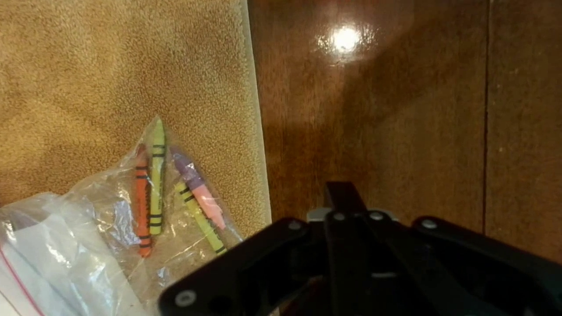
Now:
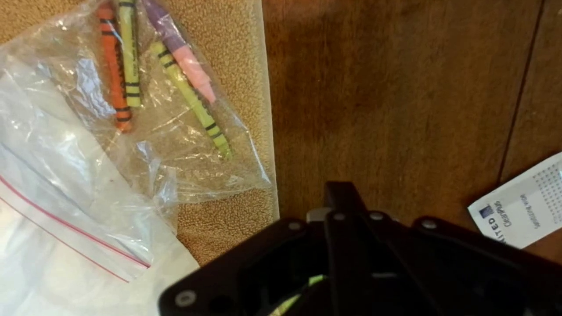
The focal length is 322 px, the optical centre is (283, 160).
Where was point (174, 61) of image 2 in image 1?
[192, 197]
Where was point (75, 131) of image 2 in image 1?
[105, 260]
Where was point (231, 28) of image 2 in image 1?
[240, 169]
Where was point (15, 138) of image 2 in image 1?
[56, 271]
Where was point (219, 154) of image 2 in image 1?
hidden
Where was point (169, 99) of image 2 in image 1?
[187, 228]
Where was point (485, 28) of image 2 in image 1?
[443, 160]
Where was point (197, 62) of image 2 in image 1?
[212, 197]
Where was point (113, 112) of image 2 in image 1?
[139, 242]
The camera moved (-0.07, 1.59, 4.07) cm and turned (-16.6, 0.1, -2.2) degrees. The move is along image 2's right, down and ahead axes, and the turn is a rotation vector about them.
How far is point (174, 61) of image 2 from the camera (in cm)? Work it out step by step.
Same point in image 1: (192, 197)
Lens distortion: small
With the camera's turn undone = (192, 197) rotated by (16.6, -0.1, 2.2) degrees = (191, 99)
Shift in y = 99 - 61 = 38 px
Pixels from centre = 99 - 160 = -61 px
Depth = (focal length × move down - pixels from centre × move ahead) / shift = (322 × 1.59 - (-61) × 4.07) / 38 = (511.98 - (-248.27)) / 38 = 760.25 / 38 = 20.0 cm
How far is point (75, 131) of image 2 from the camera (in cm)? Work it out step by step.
Same point in image 1: (105, 260)
Lens distortion: small
With the camera's turn undone = (105, 260) rotated by (16.6, -0.1, 2.2) degrees = (110, 157)
Shift in x = 110 - 75 = 35 px
Pixels from centre = 110 - 283 = -173 px
Depth = (focal length × move right - pixels from centre × move ahead) / shift = (322 × (-0.07) - (-173) × 4.07) / 35 = (-22.54 - (-704.11)) / 35 = 681.57 / 35 = 19.5 cm
